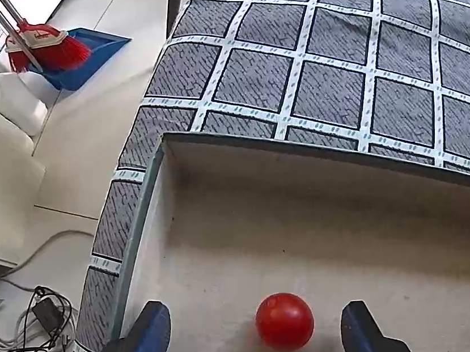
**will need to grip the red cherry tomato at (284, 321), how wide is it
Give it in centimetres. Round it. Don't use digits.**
Two centimetres

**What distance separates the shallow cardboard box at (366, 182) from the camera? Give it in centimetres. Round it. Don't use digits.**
Thirteen centimetres

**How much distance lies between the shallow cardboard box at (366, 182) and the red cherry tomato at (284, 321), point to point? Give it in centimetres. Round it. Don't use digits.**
Six centimetres

